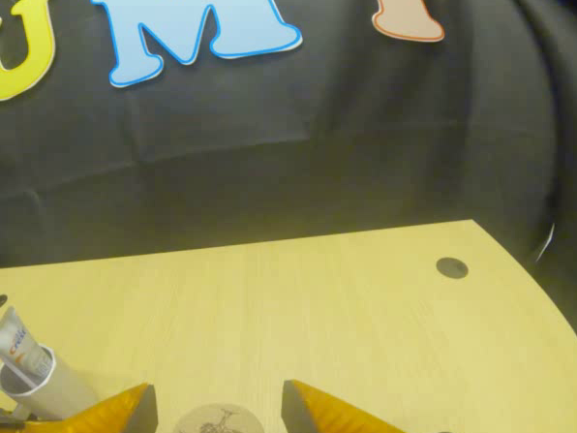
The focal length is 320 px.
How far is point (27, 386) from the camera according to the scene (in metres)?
0.187

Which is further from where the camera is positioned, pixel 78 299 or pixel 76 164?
pixel 76 164

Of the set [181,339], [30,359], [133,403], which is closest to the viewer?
[133,403]

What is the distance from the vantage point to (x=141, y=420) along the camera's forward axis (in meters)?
0.092

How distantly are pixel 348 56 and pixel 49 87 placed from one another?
596 millimetres

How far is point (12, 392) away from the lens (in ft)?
0.523

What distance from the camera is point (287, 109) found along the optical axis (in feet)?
1.650

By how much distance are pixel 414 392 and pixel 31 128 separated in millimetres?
864

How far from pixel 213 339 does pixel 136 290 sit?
7.74 inches

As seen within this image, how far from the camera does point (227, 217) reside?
595 mm

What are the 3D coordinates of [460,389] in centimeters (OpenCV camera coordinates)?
(20.5, 19.7, 25.4)

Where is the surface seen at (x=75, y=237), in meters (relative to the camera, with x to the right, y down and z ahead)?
(-0.500, 0.045, 0.613)

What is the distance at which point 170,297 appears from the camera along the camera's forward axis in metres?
0.443

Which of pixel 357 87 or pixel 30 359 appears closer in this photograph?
pixel 30 359

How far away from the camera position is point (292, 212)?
585mm

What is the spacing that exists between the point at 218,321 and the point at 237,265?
0.460ft

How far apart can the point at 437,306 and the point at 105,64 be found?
0.734 meters

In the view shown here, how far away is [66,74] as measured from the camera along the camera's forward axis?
0.468m

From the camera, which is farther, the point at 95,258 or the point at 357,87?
the point at 95,258

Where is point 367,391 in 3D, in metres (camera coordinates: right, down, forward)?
(0.094, 0.200, 0.273)

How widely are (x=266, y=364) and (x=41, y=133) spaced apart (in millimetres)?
686

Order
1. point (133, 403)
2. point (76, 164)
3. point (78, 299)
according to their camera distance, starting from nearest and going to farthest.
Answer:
1. point (133, 403)
2. point (78, 299)
3. point (76, 164)

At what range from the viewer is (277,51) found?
1.497 feet
